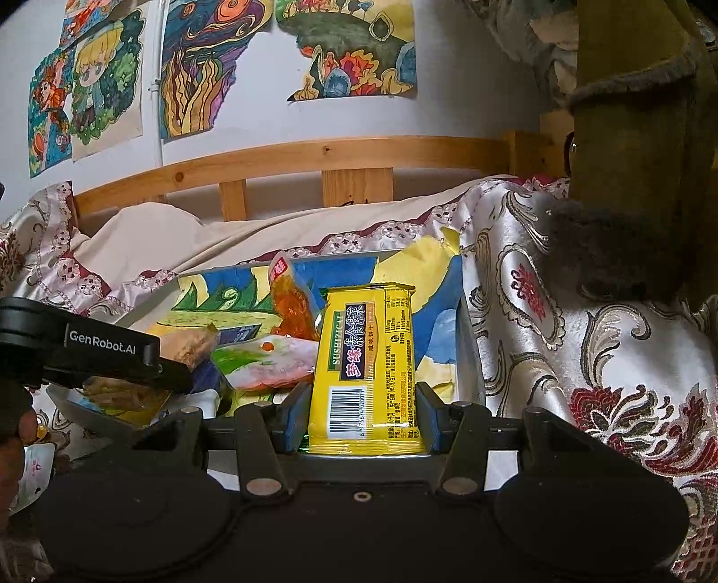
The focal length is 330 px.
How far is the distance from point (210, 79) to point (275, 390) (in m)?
0.639

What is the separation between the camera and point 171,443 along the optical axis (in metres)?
0.074

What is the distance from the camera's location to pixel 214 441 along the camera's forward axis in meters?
0.084

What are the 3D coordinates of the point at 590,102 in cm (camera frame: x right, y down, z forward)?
(14.7, -13.5, 14.8)

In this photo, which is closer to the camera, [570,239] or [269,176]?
[570,239]

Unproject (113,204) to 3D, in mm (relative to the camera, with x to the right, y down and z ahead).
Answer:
(-537, -225, 547)

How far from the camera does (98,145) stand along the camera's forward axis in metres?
0.540

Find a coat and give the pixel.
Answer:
[637, 134]

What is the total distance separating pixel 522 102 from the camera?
1.647 feet

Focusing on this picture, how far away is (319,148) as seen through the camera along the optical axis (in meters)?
0.510

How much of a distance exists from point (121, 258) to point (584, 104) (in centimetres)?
64.4

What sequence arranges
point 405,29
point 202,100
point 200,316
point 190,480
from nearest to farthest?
point 190,480 < point 200,316 < point 405,29 < point 202,100

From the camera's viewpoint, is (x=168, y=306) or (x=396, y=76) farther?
(x=396, y=76)

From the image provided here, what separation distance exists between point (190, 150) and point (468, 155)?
0.540 metres

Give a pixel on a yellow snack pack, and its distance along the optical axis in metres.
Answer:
(366, 358), 0.153 metres

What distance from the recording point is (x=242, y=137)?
559mm

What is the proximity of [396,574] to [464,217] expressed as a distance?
390 millimetres

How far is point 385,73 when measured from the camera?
50.5cm

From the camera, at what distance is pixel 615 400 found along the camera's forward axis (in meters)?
0.149
